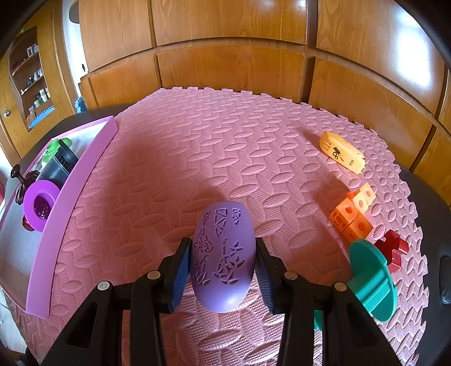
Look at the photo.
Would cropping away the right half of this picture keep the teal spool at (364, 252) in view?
no
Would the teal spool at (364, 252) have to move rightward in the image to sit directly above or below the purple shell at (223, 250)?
no
